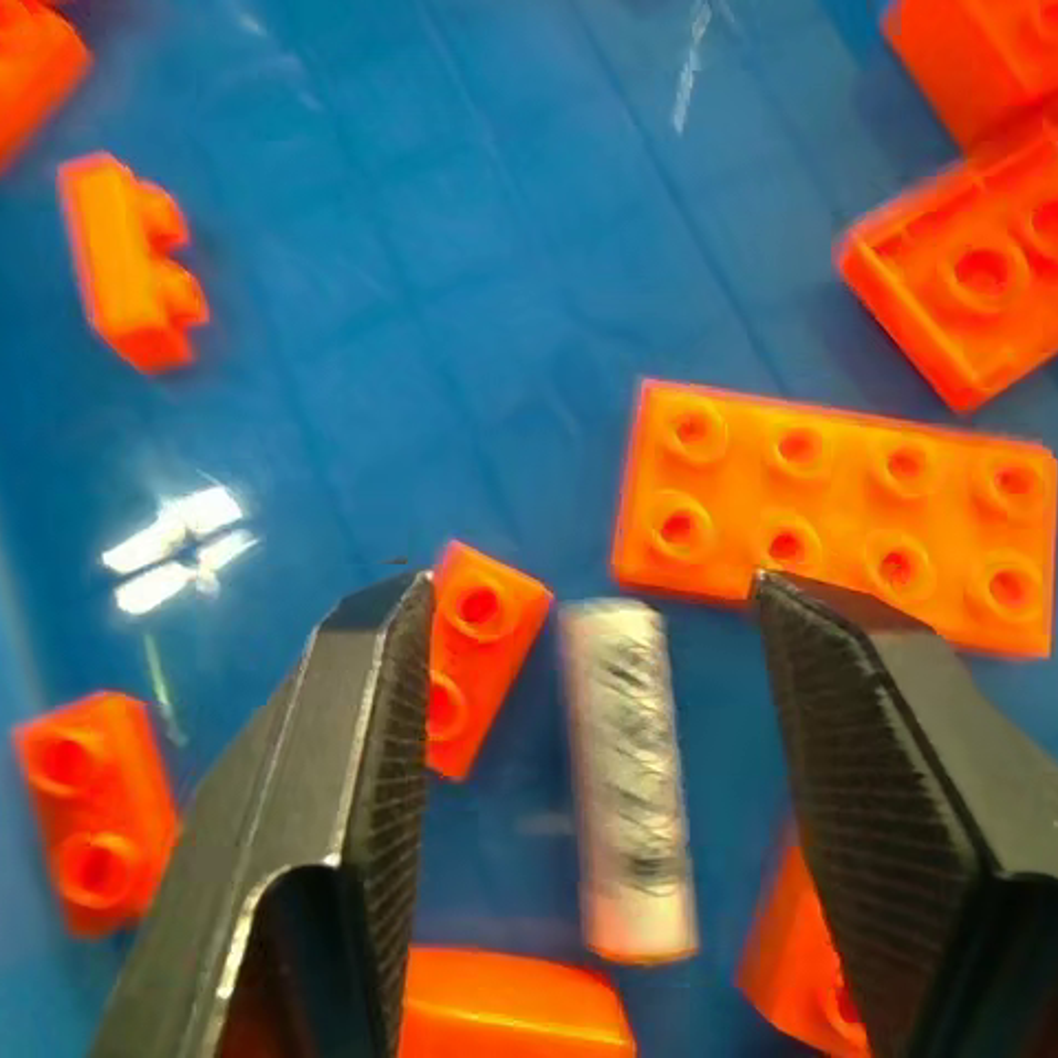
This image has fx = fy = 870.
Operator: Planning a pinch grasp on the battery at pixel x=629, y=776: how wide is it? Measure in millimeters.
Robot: About 15 millimeters.
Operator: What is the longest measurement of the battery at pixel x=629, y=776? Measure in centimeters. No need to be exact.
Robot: It comes to about 5 centimeters.
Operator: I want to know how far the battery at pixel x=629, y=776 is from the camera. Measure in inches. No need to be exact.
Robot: Depth: 5 inches.
